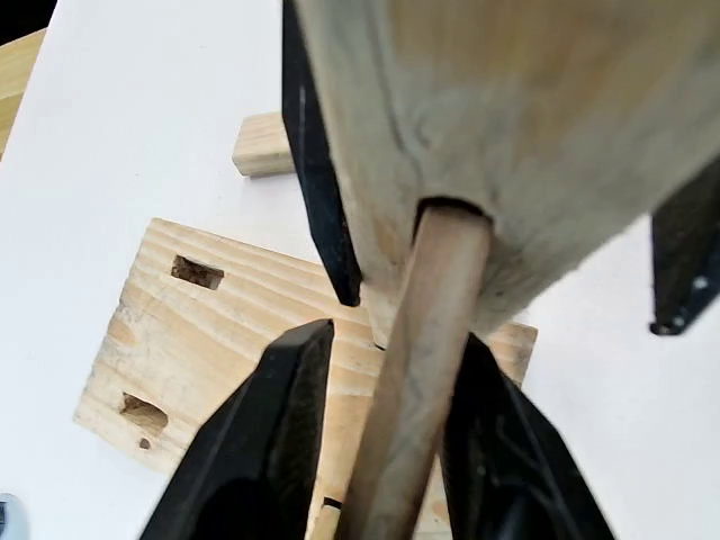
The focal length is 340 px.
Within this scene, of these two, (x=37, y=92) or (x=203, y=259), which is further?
(x=37, y=92)

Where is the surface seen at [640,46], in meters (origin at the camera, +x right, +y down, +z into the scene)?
(0.027, -0.025, 0.034)

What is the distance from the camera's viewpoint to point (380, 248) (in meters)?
0.076

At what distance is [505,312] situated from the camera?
0.095 metres

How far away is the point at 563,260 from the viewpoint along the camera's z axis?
0.070m

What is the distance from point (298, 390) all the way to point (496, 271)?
48 mm

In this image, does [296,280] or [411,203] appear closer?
[411,203]

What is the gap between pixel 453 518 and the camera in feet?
0.226

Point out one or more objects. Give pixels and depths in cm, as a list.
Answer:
- round crossbar (433, 271): 5.8 cm

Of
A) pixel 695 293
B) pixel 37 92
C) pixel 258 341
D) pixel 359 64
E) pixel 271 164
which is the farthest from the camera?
pixel 37 92

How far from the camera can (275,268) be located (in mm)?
168

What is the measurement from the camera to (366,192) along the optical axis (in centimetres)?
6.4

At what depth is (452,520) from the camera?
0.070 m

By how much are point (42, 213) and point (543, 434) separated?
1.321ft

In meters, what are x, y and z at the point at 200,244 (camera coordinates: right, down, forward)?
(-0.090, -0.027, 0.182)

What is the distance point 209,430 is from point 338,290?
4.5 cm

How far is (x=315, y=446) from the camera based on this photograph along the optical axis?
79mm

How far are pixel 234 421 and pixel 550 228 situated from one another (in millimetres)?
65
